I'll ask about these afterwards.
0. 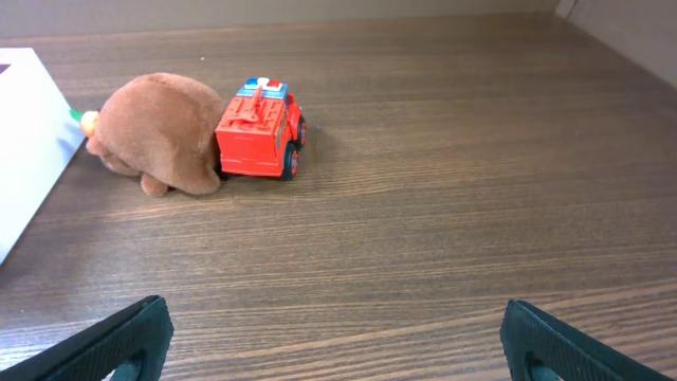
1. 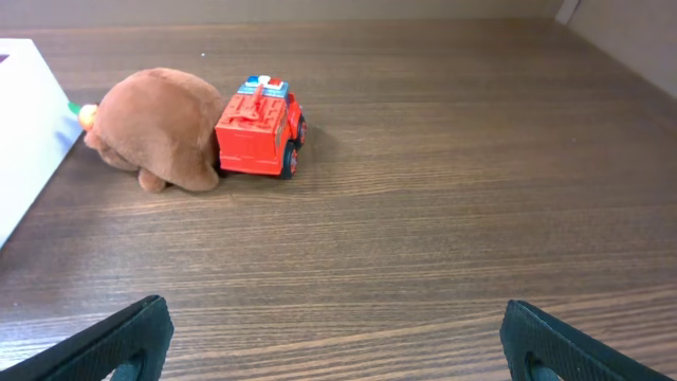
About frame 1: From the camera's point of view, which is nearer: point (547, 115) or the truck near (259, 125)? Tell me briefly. The truck near (259, 125) sits closer.
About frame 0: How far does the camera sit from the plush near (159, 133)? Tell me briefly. Roughly 10.3 inches.
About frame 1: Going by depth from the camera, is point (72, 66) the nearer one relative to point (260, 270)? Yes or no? No
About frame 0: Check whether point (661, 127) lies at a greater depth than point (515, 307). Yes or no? Yes
